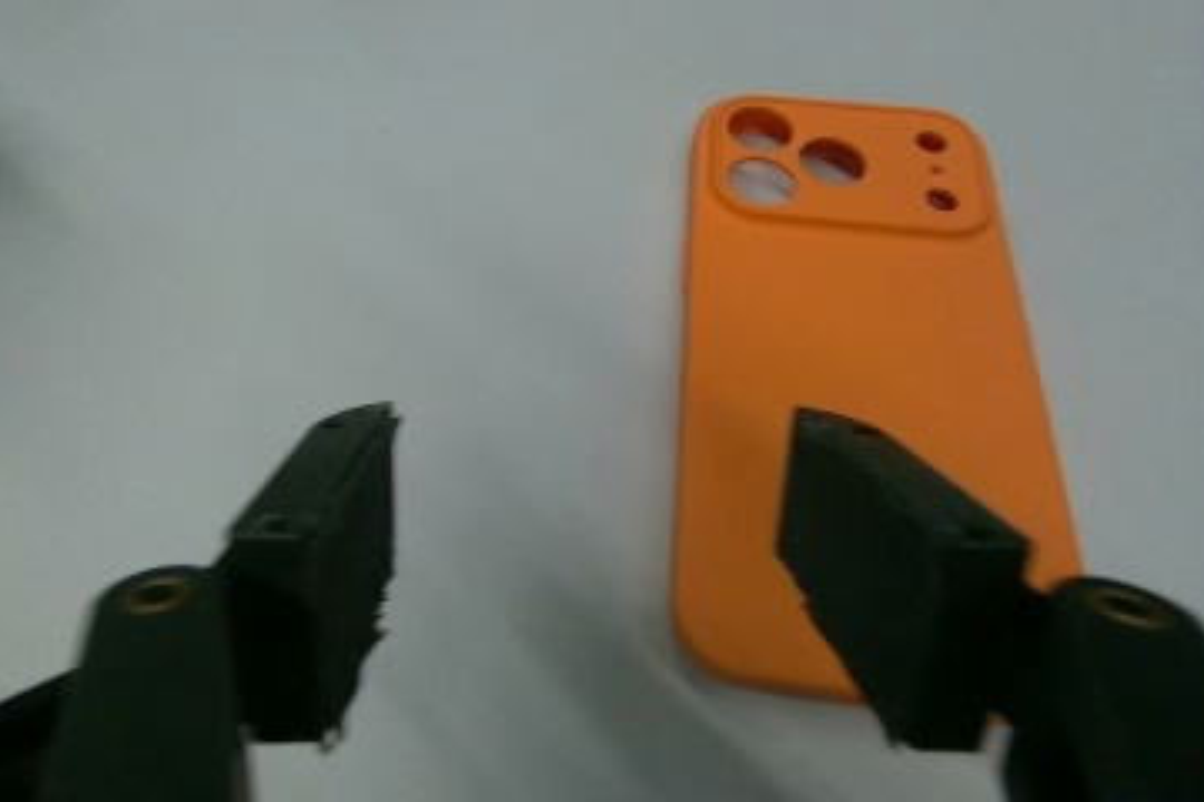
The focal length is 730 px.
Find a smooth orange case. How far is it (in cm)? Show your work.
Position in the image: (854, 319)
Endpoints: (684, 392), (1045, 407)
Size in the image = sqrt((1045 - 684)^2 + (407 - 392)^2) = 361 px
Actual size ≈ 7.5 cm
Depth = focal length * actual size / size in the image = 730 * 7.5 / 361 = 15.2 cm
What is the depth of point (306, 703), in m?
0.068
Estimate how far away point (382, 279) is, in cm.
18.5
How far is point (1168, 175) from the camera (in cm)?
19.0
